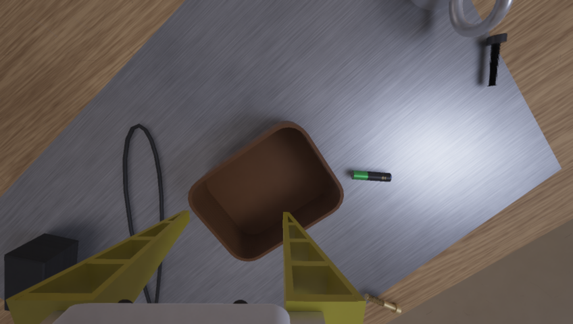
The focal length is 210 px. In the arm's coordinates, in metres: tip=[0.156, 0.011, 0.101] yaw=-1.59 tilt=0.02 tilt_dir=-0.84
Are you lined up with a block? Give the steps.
Block: at (37, 262)
Going straight down, the gripper lands at: (253, 172)
Gap right in the image ≈ -0.212 m
Gap up in the image ≈ -0.089 m
Image right, in the arm's axes = (cos(yaw), sin(yaw)) = (cos(-1.59), sin(-1.59)) = (-0.019, -1.000)
Image up, in the arm's axes = (-sin(yaw), cos(yaw)) = (1.000, -0.019)
Move = gap right × image right + gap up × image up = -0.212 × (-0.019, -1.000) + (-0.089) × (1.000, -0.019) = (-0.085, 0.214) m
Target = tip + move = (0.156, 0.011) + (-0.085, 0.214) = (0.071, 0.225) m
Length of the move = √((-0.085)² + 0.214²) = 0.230 m
Lined up (within 0.02 m)? 0.230 ≥ 0.02, so no
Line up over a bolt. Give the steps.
Bolt: at (391, 306)
Going straight down, the gripper lands at: (253, 172)
Gap right in the image ≈ 0.184 m
Gap up in the image ≈ -0.180 m
Image right, in the arm's axes = (cos(yaw), sin(yaw)) = (cos(-1.59), sin(-1.59)) = (-0.019, -1.000)
Image up, in the arm's axes = (-sin(yaw), cos(yaw)) = (1.000, -0.019)
Move = gap right × image right + gap up × image up = 0.184 × (-0.019, -1.000) + (-0.180) × (1.000, -0.019) = (-0.183, -0.181) m
Target = tip + move = (0.156, 0.011) + (-0.183, -0.181) = (-0.027, -0.170) m
Length of the move = √((-0.183)² + (-0.181)²) = 0.257 m
Lined up to begin with (within 0.02 m)? 0.257 ≥ 0.02, so no
